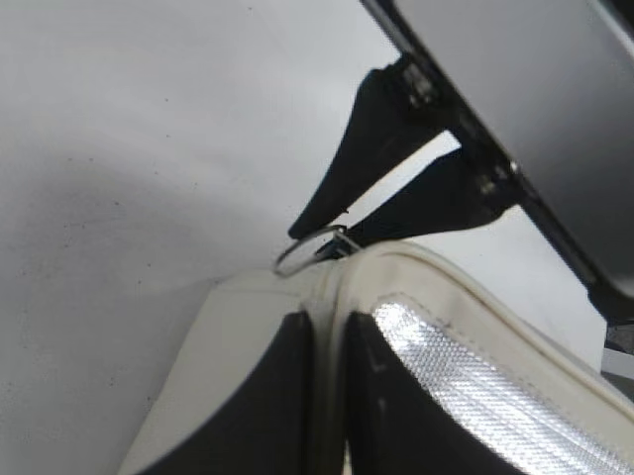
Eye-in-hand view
In this image, the depth of the spot at pixel (392, 428) is roughly 7.3cm.
Between the spot at pixel (22, 197) and the spot at pixel (221, 71), the one that comes first in depth is the spot at pixel (22, 197).
The distance between the lens and the spot at pixel (354, 402) is 9.6cm.
The camera sees the spot at pixel (331, 85) at a depth of 28.3cm.
The distance separating the spot at pixel (22, 197) and the spot at pixel (331, 85) is roughly 16.8cm.
The 3D distance between the spot at pixel (221, 71) and the spot at pixel (354, 402) comes to 21.2cm.
